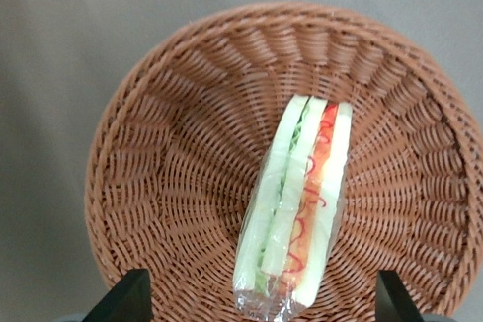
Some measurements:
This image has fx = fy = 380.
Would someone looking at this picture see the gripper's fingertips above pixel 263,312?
yes

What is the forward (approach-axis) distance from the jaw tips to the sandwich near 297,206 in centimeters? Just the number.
7.0

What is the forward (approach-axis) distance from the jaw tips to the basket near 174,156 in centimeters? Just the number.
16.0

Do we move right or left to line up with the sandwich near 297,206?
right

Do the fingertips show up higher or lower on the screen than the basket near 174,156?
lower

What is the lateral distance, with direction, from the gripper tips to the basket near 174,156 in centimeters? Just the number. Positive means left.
+8.7

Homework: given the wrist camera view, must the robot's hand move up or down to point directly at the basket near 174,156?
up

